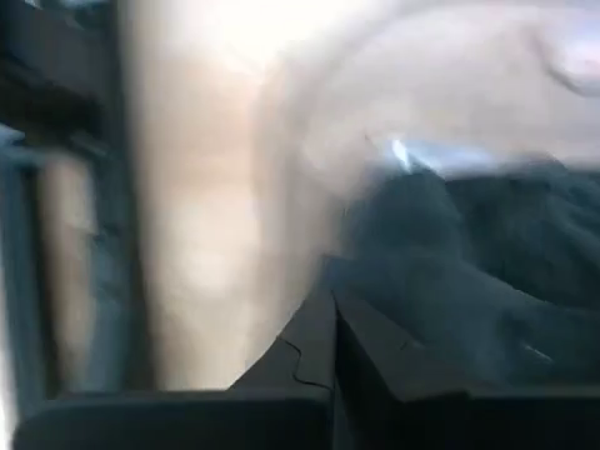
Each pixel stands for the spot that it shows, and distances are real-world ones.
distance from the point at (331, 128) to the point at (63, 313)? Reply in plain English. The distance of the point at (331, 128) from the point at (63, 313) is about 15.8 centimetres.
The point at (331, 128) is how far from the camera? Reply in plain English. Measured from the camera, the point at (331, 128) is 17.7 centimetres away.
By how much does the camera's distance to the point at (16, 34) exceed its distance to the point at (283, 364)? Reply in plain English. The depth of the point at (16, 34) minus the depth of the point at (283, 364) comes out to 5.5 centimetres.
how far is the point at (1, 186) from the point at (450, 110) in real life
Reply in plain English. The 3D distance between the point at (450, 110) and the point at (1, 186) comes to 21.5 centimetres.
